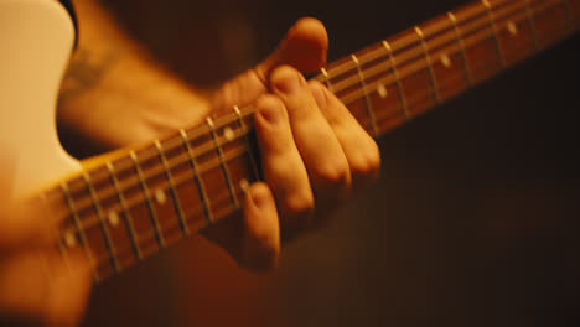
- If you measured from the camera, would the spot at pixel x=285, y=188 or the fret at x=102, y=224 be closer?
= fret at x=102, y=224
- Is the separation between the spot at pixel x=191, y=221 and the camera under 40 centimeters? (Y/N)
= Y
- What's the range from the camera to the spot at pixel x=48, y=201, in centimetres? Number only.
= 21.6
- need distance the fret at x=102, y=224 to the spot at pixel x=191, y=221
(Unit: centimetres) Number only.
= 4.5
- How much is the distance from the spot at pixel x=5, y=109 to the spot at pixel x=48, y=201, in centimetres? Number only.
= 6.0
